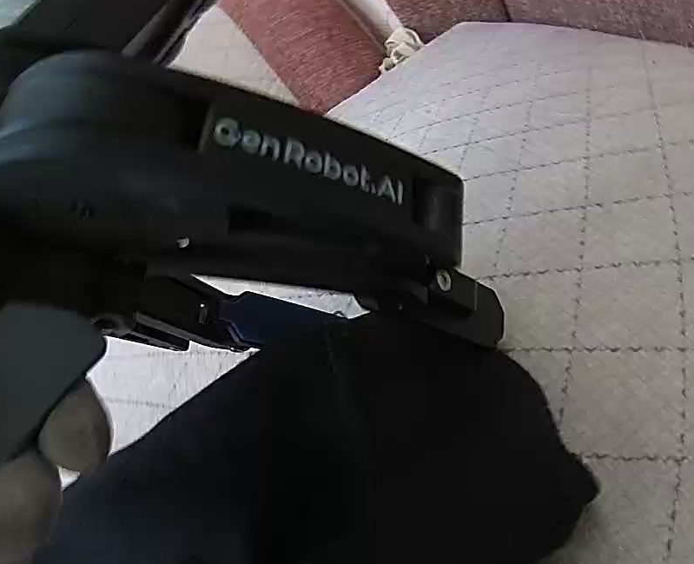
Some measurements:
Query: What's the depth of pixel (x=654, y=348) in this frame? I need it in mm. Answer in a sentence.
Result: It's roughly 123 millimeters from the lens.
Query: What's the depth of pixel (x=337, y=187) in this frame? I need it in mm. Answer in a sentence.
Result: It's roughly 76 millimeters from the lens.
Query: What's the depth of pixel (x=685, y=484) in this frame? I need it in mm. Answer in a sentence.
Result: It's roughly 93 millimeters from the lens.
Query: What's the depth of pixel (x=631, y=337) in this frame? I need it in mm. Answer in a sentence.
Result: It's roughly 130 millimeters from the lens.
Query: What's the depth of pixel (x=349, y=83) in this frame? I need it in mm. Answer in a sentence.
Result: It's roughly 522 millimeters from the lens.
